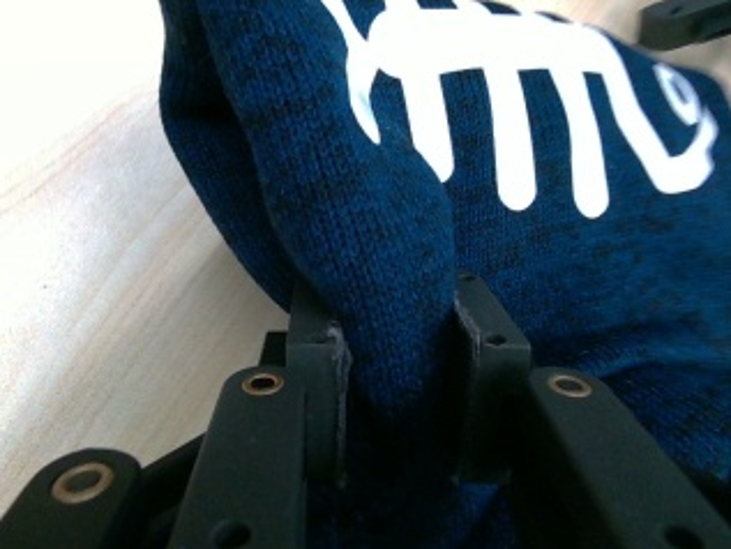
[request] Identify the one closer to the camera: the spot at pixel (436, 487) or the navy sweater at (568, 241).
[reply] spot at pixel (436, 487)
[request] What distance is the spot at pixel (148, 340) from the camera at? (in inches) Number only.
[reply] 5
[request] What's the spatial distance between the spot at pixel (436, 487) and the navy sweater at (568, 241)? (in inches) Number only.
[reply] 3
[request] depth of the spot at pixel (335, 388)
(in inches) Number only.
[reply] 3
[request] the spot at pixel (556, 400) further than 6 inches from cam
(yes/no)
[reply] No
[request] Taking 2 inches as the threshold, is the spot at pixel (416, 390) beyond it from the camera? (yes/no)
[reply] Yes
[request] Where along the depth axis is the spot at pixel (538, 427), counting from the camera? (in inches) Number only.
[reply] 3
